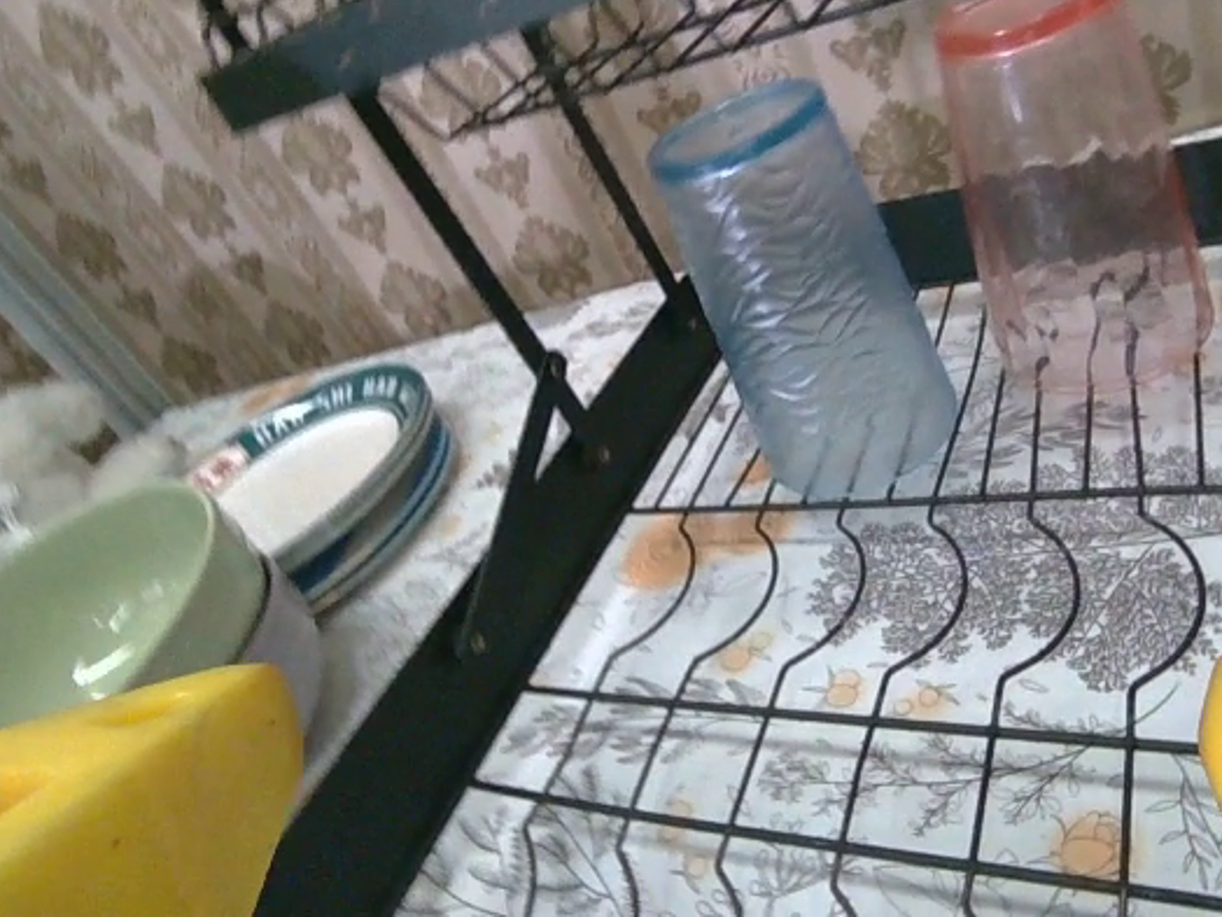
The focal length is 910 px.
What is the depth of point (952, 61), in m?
0.303
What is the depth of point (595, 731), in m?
0.338
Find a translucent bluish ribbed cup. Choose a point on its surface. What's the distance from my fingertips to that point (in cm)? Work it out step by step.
Where the fingertips would meet: pixel (750, 703), depth ≈ 9.3 cm
Translucent bluish ribbed cup: pixel (796, 274), depth ≈ 31.6 cm
Forward = object depth - fingertip depth = 31.6 - 9.3 = 22.3 cm
Right of the fingertips ≈ 1.9 cm
Down from the fingertips ≈ -6.4 cm
Straight-line distance = √(forward² + right² + down²) = √(22.3² + 1.9² + (-6.4)²) = 23.3 cm
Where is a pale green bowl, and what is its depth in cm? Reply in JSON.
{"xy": [134, 591], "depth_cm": 41.1}
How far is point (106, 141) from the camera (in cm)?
73.3
